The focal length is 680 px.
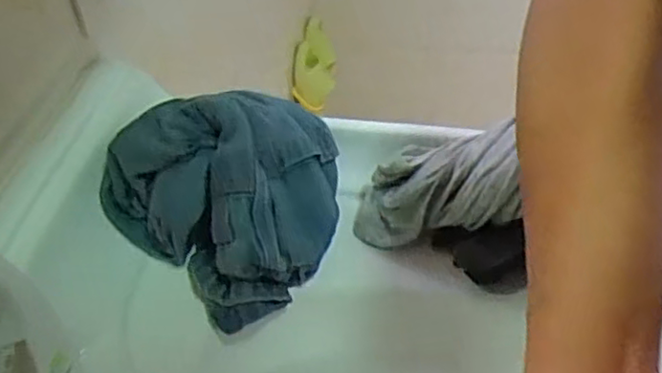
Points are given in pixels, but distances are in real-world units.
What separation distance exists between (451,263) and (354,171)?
0.12 metres

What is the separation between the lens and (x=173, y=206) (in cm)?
49.7

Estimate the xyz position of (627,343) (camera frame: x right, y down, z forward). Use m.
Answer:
(0.113, 0.060, 0.261)

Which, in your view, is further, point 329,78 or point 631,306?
point 329,78

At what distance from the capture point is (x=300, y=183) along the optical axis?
0.49 m

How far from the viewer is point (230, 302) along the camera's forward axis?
473 mm

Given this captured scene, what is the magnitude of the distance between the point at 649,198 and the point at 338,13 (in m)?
1.31

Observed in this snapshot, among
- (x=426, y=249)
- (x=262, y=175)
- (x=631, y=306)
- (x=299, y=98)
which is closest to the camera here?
(x=631, y=306)

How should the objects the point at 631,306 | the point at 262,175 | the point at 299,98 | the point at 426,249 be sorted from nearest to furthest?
1. the point at 631,306
2. the point at 262,175
3. the point at 426,249
4. the point at 299,98

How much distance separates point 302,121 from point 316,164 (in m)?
0.04

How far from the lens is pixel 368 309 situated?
20.20 inches

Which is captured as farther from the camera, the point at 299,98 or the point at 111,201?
the point at 299,98

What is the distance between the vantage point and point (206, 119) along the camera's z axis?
0.47m

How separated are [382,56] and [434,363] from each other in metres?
1.19

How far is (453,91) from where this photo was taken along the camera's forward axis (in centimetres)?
164.3

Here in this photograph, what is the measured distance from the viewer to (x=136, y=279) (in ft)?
1.64

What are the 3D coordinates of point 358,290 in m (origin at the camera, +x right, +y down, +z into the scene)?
(0.021, 0.079, 0.517)

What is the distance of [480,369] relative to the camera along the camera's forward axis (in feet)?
1.57

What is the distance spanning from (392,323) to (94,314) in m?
0.21

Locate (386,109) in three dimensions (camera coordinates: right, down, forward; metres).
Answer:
(0.131, -0.183, 1.623)

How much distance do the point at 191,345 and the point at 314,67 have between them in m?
1.08

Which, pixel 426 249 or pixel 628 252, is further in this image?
pixel 426 249

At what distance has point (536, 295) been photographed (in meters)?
0.27
